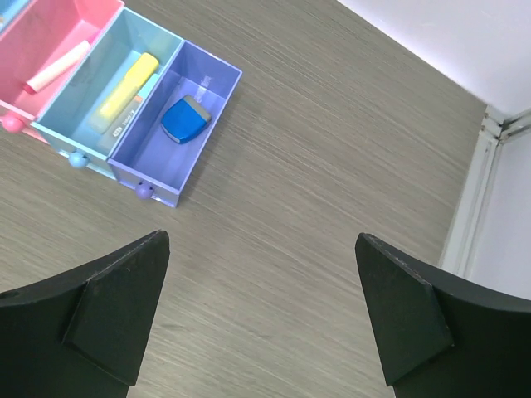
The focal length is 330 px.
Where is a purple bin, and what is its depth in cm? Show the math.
Location: (153, 165)
Opposite edges: (136, 193), (213, 55)
Size in pixels = √((213 − 136)² + (193 − 55)²) = 158 px
True size ≈ 18.0 cm
Depth = focal length × true size ÷ size in pixels = 330 × 18.0 ÷ 158 = 37.6 cm
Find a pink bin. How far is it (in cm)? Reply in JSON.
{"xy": [51, 26], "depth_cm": 37.0}
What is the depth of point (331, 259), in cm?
42.6
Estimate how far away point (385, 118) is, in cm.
50.4
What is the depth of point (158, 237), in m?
0.14
